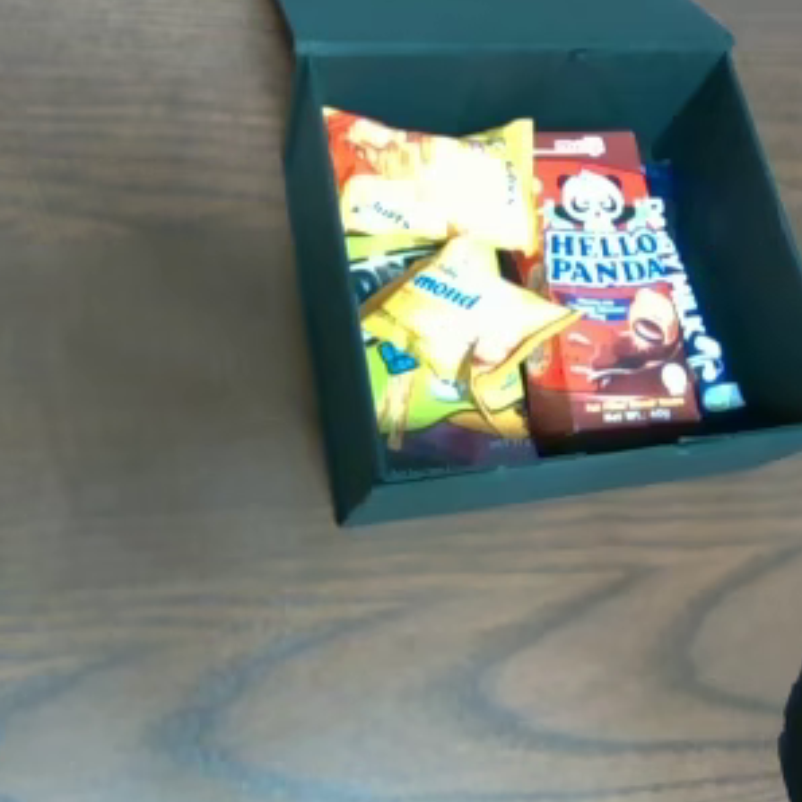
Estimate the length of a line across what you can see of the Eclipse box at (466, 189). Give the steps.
Physical size ≈ 21.0 cm
Opposite edges: (291, 216), (760, 145)
Apparent size = √((760 - 291)² + (216 - 145)²) = 474 px
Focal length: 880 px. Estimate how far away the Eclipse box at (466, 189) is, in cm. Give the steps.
Depth = focal length · physical size / apparent size = 880 · 21.0 / 474 = 39.0 cm
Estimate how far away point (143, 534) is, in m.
0.355
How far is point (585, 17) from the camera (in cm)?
39.8
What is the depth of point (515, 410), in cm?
36.7
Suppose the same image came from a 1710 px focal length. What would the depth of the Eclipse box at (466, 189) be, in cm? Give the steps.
Depth = focal length · physical size / apparent size = 1710 · 21.0 / 474 = 75.8 cm
